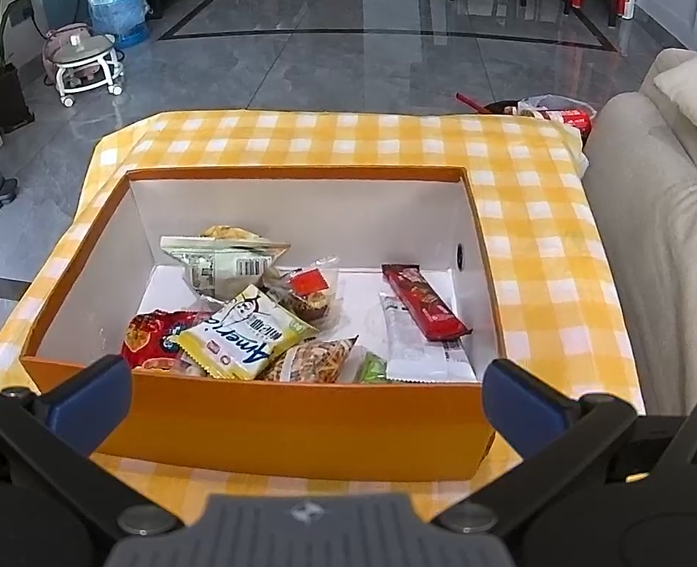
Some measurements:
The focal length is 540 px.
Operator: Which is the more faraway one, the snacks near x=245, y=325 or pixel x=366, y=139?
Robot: Pixel x=366, y=139, by depth.
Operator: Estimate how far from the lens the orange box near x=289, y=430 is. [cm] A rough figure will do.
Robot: I'd estimate 31 cm.
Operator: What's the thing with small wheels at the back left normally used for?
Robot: It's a low stool, used for sitting on and rolling around.
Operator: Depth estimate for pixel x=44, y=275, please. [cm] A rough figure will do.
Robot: About 51 cm.
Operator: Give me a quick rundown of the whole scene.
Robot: An open orange box with a white interior sits on a yellow and white checked tablecloth, holding a mix of packaged snacks. Two gripper fingers with blue pads are in the foreground. Behind the table there's a grey tiled floor with a small wheeled stool, and a light-coloured sofa is on the right.
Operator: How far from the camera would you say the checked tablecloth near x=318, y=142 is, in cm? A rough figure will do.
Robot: Looks like 68 cm.
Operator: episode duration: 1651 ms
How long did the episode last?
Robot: 1651 ms
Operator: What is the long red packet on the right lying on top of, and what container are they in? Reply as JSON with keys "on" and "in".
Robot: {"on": "white packet", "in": "open box"}
